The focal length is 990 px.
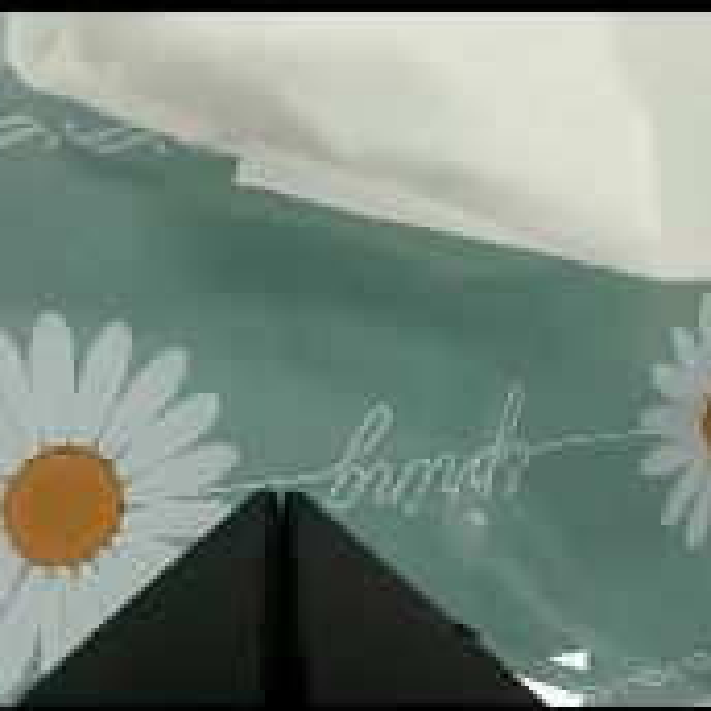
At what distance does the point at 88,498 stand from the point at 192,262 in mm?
82

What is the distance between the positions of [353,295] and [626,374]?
0.143 metres

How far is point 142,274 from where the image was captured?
309mm

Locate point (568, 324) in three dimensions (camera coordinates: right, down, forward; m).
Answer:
(0.086, -0.013, 0.410)

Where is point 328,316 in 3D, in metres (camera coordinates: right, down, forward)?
(-0.009, -0.014, 0.348)

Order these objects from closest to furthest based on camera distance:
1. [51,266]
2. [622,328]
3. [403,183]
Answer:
[51,266]
[403,183]
[622,328]

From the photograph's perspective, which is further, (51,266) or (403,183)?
(403,183)

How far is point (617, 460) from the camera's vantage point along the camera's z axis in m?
0.432

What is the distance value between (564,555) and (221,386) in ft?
0.579

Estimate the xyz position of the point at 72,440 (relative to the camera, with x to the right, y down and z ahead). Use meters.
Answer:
(-0.087, 0.026, 0.301)

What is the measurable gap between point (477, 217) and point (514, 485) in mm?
108

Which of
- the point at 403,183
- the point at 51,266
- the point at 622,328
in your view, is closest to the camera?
the point at 51,266

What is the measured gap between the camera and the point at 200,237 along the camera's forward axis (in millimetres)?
319

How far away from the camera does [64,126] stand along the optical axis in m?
0.293

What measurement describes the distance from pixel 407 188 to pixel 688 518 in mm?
213

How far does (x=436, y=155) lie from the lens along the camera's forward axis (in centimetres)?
36.5

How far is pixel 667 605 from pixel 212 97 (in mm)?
305

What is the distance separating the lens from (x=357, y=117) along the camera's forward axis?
34.6 centimetres

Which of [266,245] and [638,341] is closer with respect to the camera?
[266,245]

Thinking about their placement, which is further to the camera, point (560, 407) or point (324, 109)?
point (560, 407)

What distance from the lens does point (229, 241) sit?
325 mm

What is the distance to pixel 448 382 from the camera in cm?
37.9

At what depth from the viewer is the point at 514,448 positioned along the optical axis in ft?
1.310
